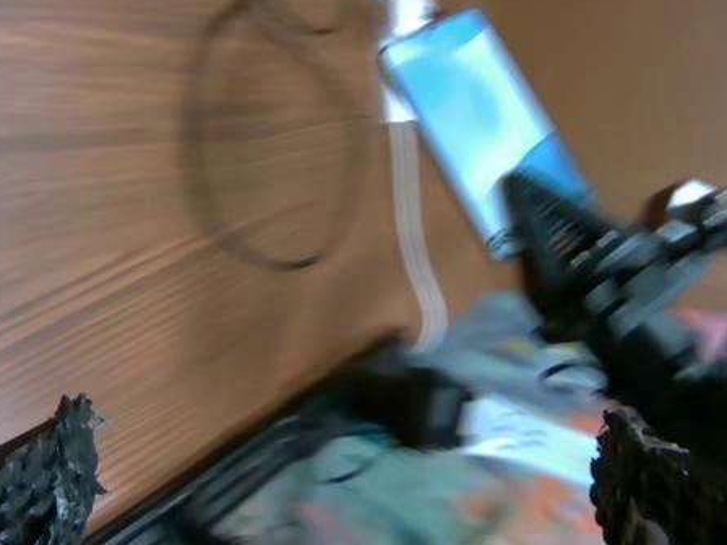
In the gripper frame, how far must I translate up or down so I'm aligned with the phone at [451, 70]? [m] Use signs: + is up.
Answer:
0.030
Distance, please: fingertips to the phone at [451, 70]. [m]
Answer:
0.296
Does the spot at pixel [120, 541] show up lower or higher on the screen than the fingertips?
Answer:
lower
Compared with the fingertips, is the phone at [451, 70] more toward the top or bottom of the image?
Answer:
top
